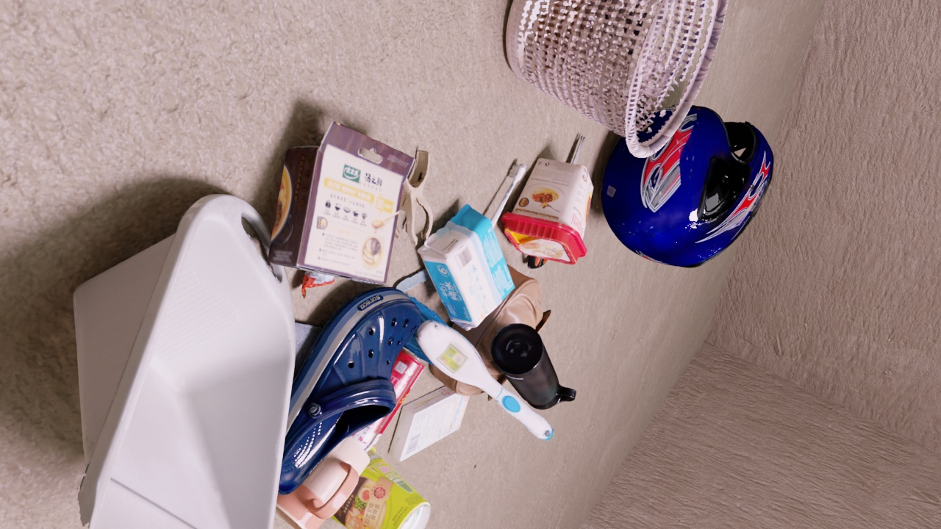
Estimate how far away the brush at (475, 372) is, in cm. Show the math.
Edge pixels: (417, 328), (553, 433)
Physical size across the line of sight ≈ 22.7 cm
Apparent size = √((553 - 417)² + (433 - 328)²) = 172 px
Focal length ≈ 670 px
Distance from the camera = focal length · physical size / apparent size = 670 · 22.7 / 172 = 88.4 cm
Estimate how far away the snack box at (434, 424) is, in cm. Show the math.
Edge pixels: (391, 442), (469, 397)
Physical size across the line of sight ≈ 13.9 cm
Apparent size = √((469 - 391)² + (442 - 397)²) = 90 px
Distance from the camera = focal length · physical size / apparent size = 670 · 13.9 / 90 = 103.5 cm
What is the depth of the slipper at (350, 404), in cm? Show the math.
Edge pixels: (358, 295), (296, 488)
Physical size across the line of sight ≈ 21.5 cm
Apparent size = √((358 - 296)² + (488 - 295)²) = 203 px
Distance from the camera = focal length · physical size / apparent size = 670 · 21.5 / 203 = 71.0 cm
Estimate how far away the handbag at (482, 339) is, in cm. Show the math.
Edge pixels: (533, 278), (452, 389)
Physical size across the line of sight ≈ 20.7 cm
Apparent size = √((533 - 452)² + (389 - 278)²) = 137 px
Distance from the camera = focal length · physical size / apparent size = 670 · 20.7 / 137 = 101.2 cm
